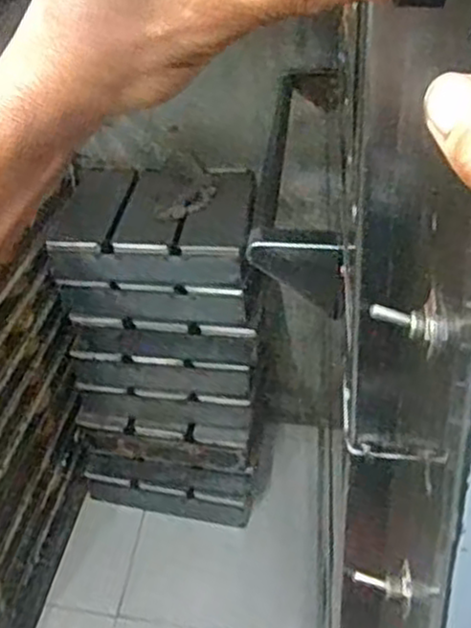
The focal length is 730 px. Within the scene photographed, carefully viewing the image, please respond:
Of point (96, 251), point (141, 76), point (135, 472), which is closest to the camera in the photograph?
point (141, 76)

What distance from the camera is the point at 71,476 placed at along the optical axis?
176.5cm

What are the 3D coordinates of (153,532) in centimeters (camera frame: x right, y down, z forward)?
(-20.1, 49.8, 177.9)

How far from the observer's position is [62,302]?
1519 mm

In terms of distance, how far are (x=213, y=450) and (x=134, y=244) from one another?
1.707 ft

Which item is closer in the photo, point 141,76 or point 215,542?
point 141,76

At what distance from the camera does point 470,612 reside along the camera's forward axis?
28.2 cm

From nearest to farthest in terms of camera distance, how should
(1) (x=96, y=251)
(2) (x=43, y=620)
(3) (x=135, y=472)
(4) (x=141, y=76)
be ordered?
(4) (x=141, y=76) → (1) (x=96, y=251) → (2) (x=43, y=620) → (3) (x=135, y=472)

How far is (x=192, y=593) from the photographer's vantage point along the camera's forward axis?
1.66 metres

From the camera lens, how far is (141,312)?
1546 mm

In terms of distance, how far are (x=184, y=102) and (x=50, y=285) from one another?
0.50m

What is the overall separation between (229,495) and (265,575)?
18.7cm

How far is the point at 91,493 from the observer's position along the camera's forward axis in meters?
1.81

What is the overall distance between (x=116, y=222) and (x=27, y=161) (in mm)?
1291

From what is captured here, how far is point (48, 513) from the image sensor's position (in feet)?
5.53

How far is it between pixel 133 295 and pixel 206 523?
60.4 centimetres

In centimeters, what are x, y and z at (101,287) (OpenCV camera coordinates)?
(-28.2, -5.8, 150.5)

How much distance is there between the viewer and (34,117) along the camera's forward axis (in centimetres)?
23.1

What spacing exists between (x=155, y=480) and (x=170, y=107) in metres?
0.86

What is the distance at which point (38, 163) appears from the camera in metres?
0.24

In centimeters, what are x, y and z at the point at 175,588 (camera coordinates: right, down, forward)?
(-14.0, 57.7, 166.7)

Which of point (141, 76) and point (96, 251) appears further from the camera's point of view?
point (96, 251)

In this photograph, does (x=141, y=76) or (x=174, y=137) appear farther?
(x=174, y=137)
